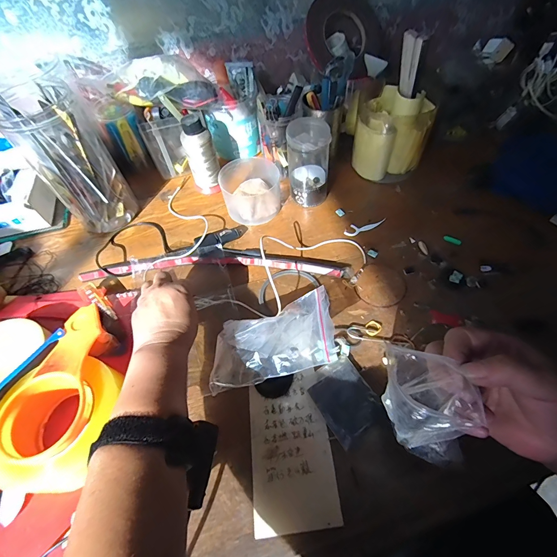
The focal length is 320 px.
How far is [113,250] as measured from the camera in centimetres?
51.5

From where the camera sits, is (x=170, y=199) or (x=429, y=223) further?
(x=170, y=199)

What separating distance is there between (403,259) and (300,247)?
155 millimetres

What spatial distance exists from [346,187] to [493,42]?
17.36 inches

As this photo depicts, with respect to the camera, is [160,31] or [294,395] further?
[160,31]

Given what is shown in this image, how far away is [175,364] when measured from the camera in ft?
0.993

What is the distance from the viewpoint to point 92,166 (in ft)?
1.548

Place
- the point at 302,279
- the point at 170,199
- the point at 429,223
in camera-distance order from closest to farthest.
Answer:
the point at 302,279 → the point at 429,223 → the point at 170,199

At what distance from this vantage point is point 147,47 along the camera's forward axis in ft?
1.722

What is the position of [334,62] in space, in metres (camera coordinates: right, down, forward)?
(0.087, -0.326, 0.474)

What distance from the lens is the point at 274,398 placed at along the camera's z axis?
361 millimetres

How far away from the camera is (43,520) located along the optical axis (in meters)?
0.308

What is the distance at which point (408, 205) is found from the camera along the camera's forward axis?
520 mm

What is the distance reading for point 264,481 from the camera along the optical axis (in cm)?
31.1

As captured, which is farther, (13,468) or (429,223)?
(429,223)

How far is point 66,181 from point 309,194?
1.161ft

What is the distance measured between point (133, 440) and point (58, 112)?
1.334 feet

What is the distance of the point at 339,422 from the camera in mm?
329

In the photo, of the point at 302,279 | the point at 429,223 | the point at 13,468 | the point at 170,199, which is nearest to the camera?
the point at 13,468

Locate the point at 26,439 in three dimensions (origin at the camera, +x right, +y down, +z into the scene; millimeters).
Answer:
(-244, 156, 317)

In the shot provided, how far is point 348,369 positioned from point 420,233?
25.7 centimetres

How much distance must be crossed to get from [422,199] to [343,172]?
0.489 feet

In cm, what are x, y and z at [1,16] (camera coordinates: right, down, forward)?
(-38.5, -36.6, 46.0)
